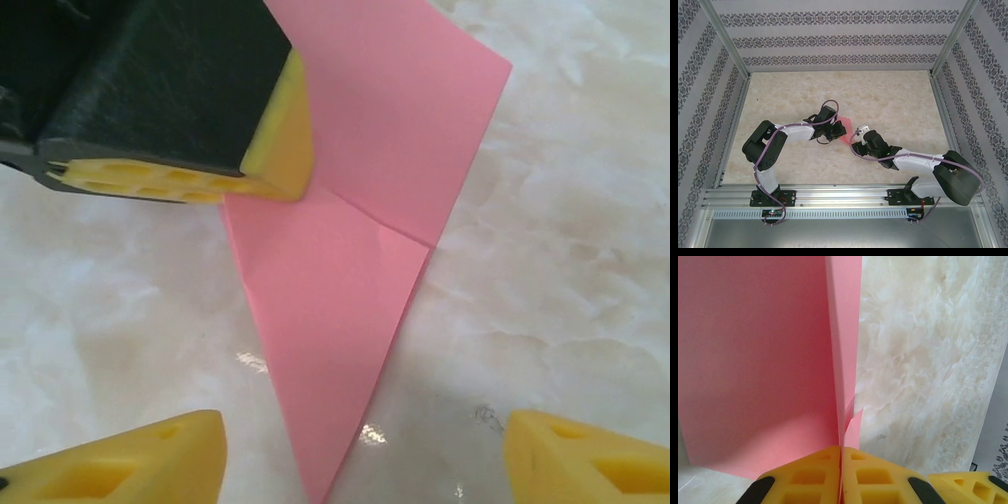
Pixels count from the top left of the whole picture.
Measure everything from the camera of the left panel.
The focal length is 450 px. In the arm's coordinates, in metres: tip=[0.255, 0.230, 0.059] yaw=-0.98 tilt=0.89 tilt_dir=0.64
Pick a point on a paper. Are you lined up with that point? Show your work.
Paper: pixel (341, 294)
Going straight down, the gripper lands at: (377, 445)
Offset right in the picture ≈ -0.011 m
Offset up in the picture ≈ 0.051 m
Picture right, in the arm's axes = (cos(yaw), sin(yaw)) = (cos(-0.98), sin(-0.98)) = (0.557, -0.830)
Picture up, in the arm's axes = (-sin(yaw), cos(yaw)) = (0.830, 0.557)
Move = offset right · picture right + offset up · picture up = -0.011 · (0.557, -0.830) + 0.051 · (0.830, 0.557) = (0.036, 0.038) m
Goal = tip + move = (0.255, 0.230) + (0.036, 0.038) = (0.291, 0.268) m
Length of the move = √(0.036² + 0.038²) = 0.052 m
Lined up (within 0.02 m)? 0.052 ≥ 0.02, so no
